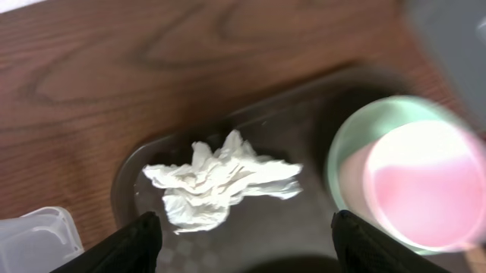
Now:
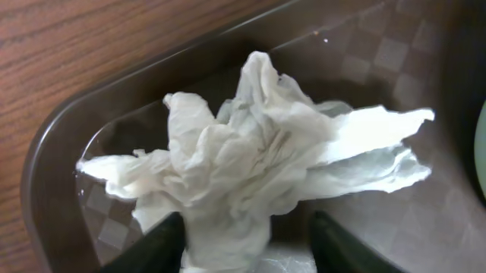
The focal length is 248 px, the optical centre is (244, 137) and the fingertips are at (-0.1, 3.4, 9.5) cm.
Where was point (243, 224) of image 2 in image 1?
[216, 205]
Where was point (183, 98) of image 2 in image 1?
[201, 145]
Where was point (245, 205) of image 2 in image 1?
[219, 196]
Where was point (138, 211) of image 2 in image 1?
[165, 197]
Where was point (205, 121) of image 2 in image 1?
[208, 156]
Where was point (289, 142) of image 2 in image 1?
[242, 170]
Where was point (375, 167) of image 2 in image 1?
[278, 187]
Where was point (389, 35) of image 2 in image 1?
[291, 123]
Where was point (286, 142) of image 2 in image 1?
[241, 170]
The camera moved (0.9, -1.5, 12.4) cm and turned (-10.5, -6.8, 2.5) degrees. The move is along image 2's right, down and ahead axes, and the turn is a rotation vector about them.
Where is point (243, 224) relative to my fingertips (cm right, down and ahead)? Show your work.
Same point in image 1: (216, 205)
Lens distortion: small
Corrected for the turn = (216, 205) rotated by (10.5, 6.8, -2.5) degrees = (248, 158)
Disparity in y = 158 - 224 = -66 px
Pixels from centre = 158 - 137 = 21 px
Depth = (focal length * move down - pixels from centre * move ahead) / disparity = (248 * (-1.5) - 21 * 12.4) / (-66) = (-372 - 260.4) / (-66) = -632.4 / (-66) = 9.6 cm
Right of the camera = (x - centre x) * depth / focal length = (243 - 244) * 9.6 / 248 = 0.0 cm
Down from the camera = (y - centre y) * depth / focal length = (224 - 137) * 9.6 / 248 = 3.4 cm
Offset = (right, down, depth) - fingertips = (0.0, 3.4, 9.6) - (-0.1, 3.4, 9.5) = (0.1, 0.0, 0.1) cm
Between the fingers? yes
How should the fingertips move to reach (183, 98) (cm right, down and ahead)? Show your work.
Same point in image 1: (201, 145)
Lens distortion: small
Corrected for the turn = (201, 145) rotated by (10.5, 6.8, -2.5) degrees = (230, 101)
Disparity in x = 230 - 183 = 47 px
Pixels from centre = 230 - 244 = -14 px
Depth = (focal length * move right - pixels from centre * move ahead) / disparity = (248 * 0.9 - (-14) * 12.4) / 47 = (223.2 - (-173.6)) / 47 = 396.8 / 47 = 8.4 cm
Right of the camera = (x - centre x) * depth / focal length = (183 - 244) * 8.4 / 248 = -2.1 cm
Down from the camera = (y - centre y) * depth / focal length = (98 - 137) * 8.4 / 248 = -1.3 cm
Offset = (right, down, depth) - fingertips = (-2.1, -1.3, 8.4) - (-0.1, 3.4, 9.5) = (-2.0, -4.7, -1.1) cm
Between the fingers? no
